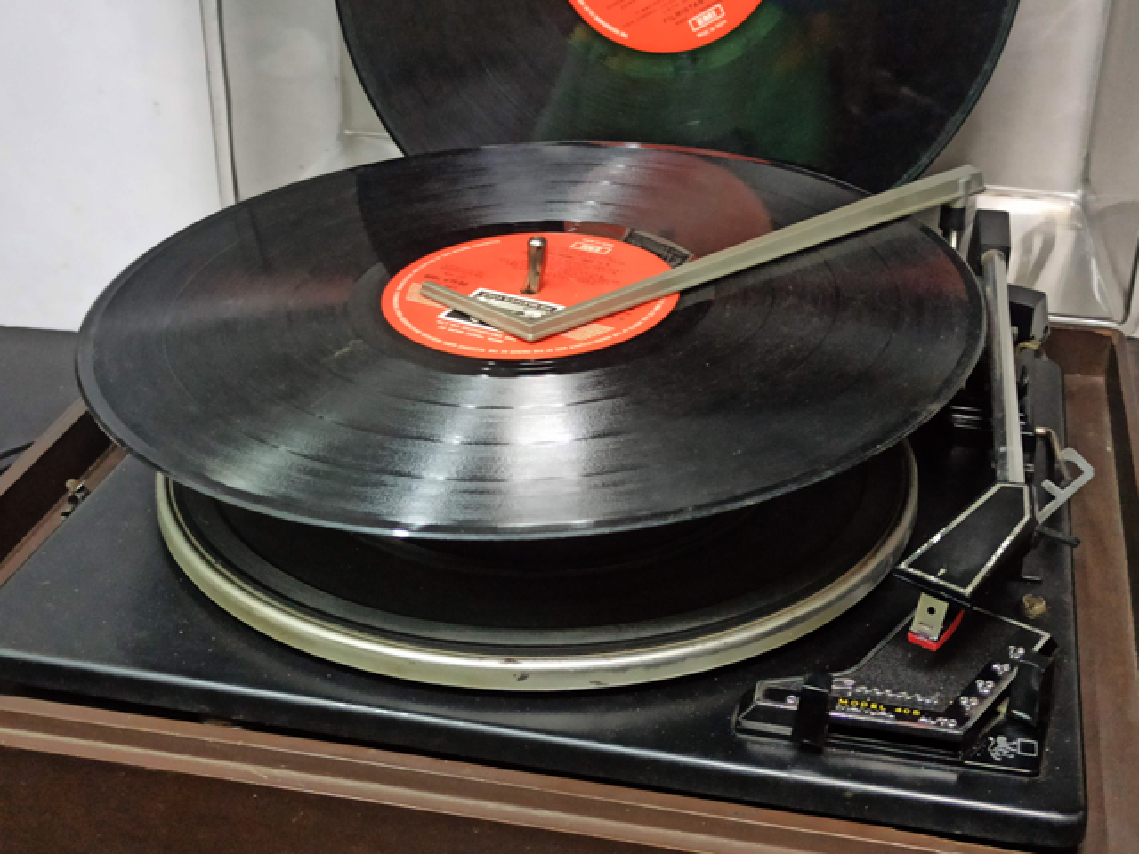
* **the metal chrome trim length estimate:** 22.2 centimetres
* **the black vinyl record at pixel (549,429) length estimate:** 30.3 centimetres
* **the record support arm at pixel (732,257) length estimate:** 20.6 centimetres
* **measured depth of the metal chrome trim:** 53.7 centimetres
